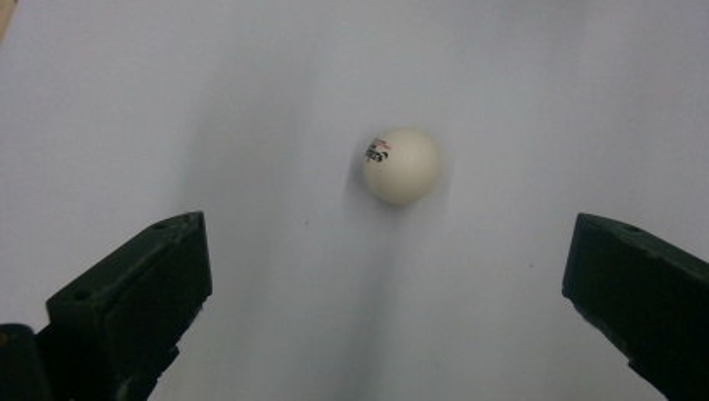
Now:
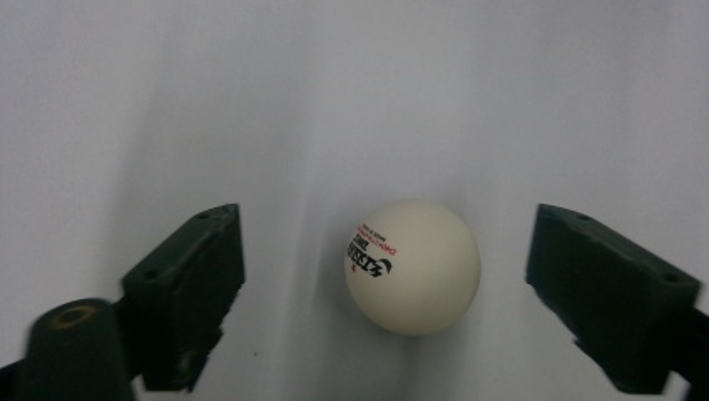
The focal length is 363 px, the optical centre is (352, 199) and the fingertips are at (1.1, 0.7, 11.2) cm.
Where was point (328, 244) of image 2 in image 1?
[354, 159]
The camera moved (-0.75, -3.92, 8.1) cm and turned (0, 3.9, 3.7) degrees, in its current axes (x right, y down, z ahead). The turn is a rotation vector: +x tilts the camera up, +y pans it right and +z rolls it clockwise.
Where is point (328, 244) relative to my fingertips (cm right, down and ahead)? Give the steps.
Same point in image 1: (354, 159)
Lens distortion: small
Corrected for the turn = (354, 159) rotated by (0, -3.9, -3.7) degrees = (327, 160)
Disparity in y = 160 − 244 = -84 px
Pixels from centre = 160 − 199 = -39 px
Depth = (focal length × move down − pixels from centre × move ahead) / disparity = (363 × (-3.92) − (-39) × 8.1) / (-84) = (-1422.96 − (-315.9)) / (-84) = -1107.06 / (-84) = 13.2 cm
Right of the camera = (x − centre x) × depth / focal length = (328 − 352) × 13.2 / 363 = -0.9 cm
Down from the camera = (y − centre y) × depth / focal length = (244 − 199) × 13.2 / 363 = 1.6 cm
Offset = (right, down, depth) − fingertips = (-0.9, 1.6, 13.2) − (1.1, 0.7, 11.2) = (-2.0, 0.9, 2.0) cm
Is that point where the fingertips would close? maybe
